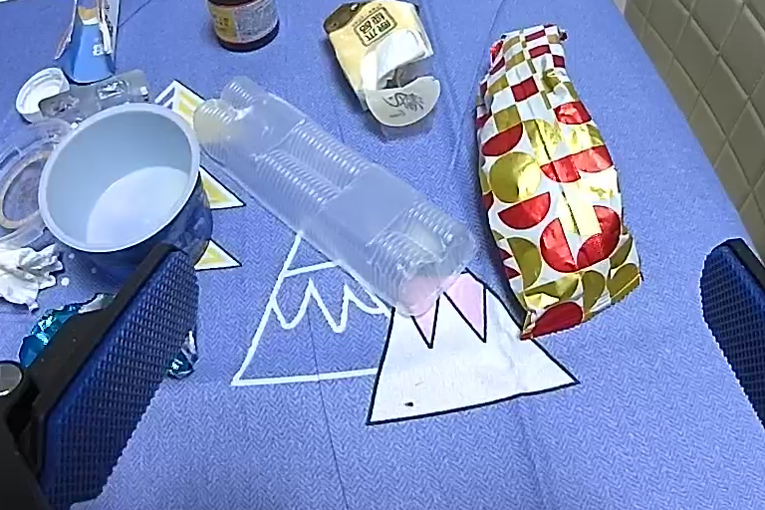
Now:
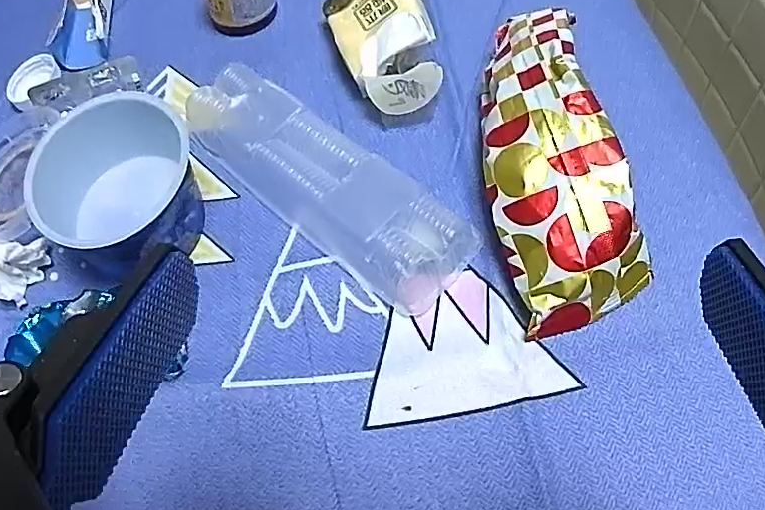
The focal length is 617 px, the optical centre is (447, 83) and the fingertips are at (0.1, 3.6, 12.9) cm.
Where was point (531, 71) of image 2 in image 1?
[524, 84]
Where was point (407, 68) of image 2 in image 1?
[406, 82]
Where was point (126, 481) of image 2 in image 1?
[133, 478]
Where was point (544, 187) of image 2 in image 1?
[537, 193]
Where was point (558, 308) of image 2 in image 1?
[551, 307]
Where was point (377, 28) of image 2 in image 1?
[376, 44]
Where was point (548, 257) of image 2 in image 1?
[541, 259]
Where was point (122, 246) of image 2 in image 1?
[132, 251]
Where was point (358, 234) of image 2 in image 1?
[360, 239]
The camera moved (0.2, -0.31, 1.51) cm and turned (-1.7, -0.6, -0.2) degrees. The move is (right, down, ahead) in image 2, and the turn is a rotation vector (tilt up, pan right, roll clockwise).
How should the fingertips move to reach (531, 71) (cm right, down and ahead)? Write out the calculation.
Same point in image 1: (524, 84)
Lens distortion: small
Without the rotation = (524, 84) rotated by (1.7, 0.6, 0.2) degrees = (531, 66)
Disparity in y = 66 − 71 = -5 px, too small to triangulate
Depth by eye ≈ 28.8 cm
Right of the camera = (x − centre x) × depth ÷ focal length = (531 − 447) × 28.8 ÷ 617 = 3.9 cm
Down from the camera = (y − centre y) × depth ÷ focal length = (71 − 83) × 28.8 ÷ 617 = -0.6 cm
From the fingertips = (right, down, depth) − fingertips = (3.9, -0.6, 28.8) − (0.1, 3.6, 12.9) = (3.8, -4.2, 15.9) cm
Between the fingers? no
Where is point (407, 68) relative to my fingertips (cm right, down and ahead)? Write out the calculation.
Same point in image 1: (406, 82)
Lens distortion: small
Without the rotation = (406, 82) rotated by (1.7, 0.6, 0.2) degrees = (413, 64)
Disparity in x = 413 − 407 = 6 px, too small to triangulate
Depth by eye ≈ 33.0 cm
Right of the camera = (x − centre x) × depth ÷ focal length = (407 − 447) × 33.0 ÷ 617 = -2.1 cm
Down from the camera = (y − centre y) × depth ÷ focal length = (68 − 83) × 33.0 ÷ 617 = -0.8 cm
From the fingertips = (right, down, depth) − fingertips = (-2.1, -0.8, 33.0) − (0.1, 3.6, 12.9) = (-2.2, -4.4, 20.1) cm
Between the fingers? no
